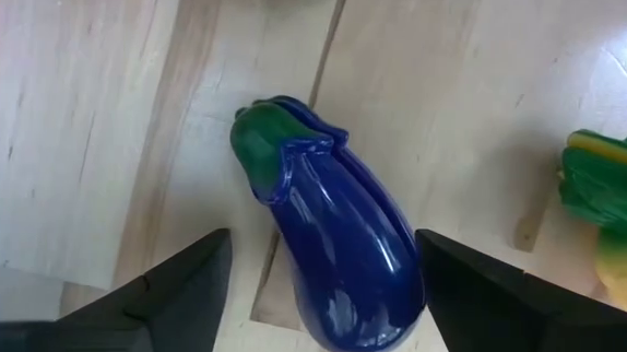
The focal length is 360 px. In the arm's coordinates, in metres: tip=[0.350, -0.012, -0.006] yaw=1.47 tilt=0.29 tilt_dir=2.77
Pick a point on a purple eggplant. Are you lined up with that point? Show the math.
Purple eggplant: pixel (335, 256)
Spot straight below the gripper: (332, 243)
Gap right in the image ≈ -0.003 m
Gap up in the image ≈ 0.003 m
Image right, in the arm's axes = (cos(yaw), sin(yaw)) = (cos(1.47), sin(1.47)) = (0.101, 0.995)
Image up, in the arm's axes = (-sin(yaw), cos(yaw)) = (-0.995, 0.101)
Move = gap right × image right + gap up × image up = -0.003 × (0.101, 0.995) + 0.003 × (-0.995, 0.101) = (-0.003, -0.003) m
Goal = tip + move = (0.350, -0.012) + (-0.003, -0.003) = (0.347, -0.015) m
Length of the move = √((-0.003)² + (-0.003)²) = 0.004 m
Lined up (within 0.02 m)? 0.004 < 0.02, so yes
